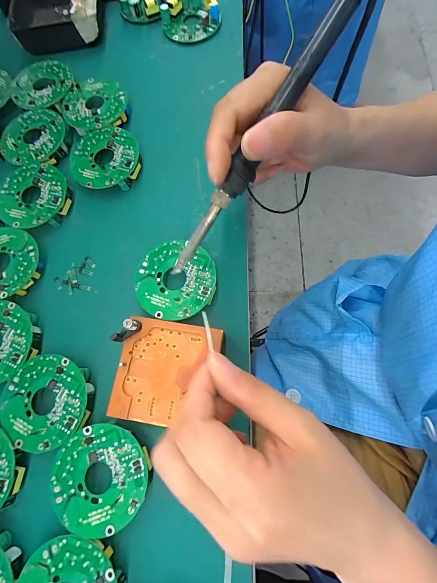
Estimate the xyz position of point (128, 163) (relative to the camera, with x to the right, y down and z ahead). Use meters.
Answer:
(-0.081, -0.116, 0.252)

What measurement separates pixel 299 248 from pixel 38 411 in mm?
958

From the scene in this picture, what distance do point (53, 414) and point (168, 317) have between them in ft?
0.35

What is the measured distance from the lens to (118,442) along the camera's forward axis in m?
0.19

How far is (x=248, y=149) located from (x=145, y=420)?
0.605 feet

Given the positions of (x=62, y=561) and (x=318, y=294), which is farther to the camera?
(x=318, y=294)

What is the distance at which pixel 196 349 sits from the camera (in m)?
0.20

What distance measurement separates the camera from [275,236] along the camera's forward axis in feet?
3.35

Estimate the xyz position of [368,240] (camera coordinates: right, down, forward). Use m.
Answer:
(0.547, -0.186, 1.019)

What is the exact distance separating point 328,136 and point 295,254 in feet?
2.88

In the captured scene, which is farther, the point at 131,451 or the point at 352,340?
the point at 352,340

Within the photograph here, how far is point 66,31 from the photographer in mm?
299

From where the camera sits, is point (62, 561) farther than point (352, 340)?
No

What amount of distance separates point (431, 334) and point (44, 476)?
1.007 ft

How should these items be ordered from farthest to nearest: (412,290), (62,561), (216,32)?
(216,32) → (412,290) → (62,561)

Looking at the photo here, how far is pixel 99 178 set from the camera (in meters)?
0.25

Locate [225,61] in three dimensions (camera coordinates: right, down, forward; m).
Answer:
(0.007, -0.242, 0.293)

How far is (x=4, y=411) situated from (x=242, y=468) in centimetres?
19.2

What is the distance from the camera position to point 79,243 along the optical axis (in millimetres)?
250

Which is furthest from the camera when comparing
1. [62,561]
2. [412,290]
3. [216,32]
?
[216,32]

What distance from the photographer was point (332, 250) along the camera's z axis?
1006 millimetres

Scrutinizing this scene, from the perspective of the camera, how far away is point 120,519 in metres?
0.18

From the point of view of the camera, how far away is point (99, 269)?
242mm
